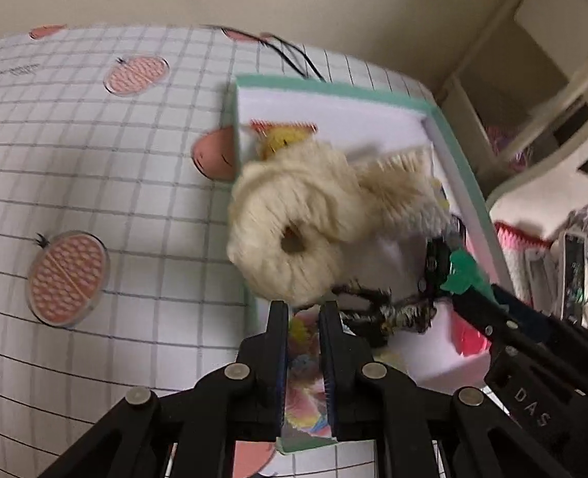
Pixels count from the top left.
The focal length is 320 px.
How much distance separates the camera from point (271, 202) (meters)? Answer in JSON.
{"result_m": 0.177}
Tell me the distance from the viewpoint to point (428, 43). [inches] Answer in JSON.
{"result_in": 16.1}
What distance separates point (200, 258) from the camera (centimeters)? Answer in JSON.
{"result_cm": 21.1}
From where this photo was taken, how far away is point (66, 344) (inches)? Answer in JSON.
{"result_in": 6.2}
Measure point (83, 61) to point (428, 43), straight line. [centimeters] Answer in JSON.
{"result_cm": 49.5}
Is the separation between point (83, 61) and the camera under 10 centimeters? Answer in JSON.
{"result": false}
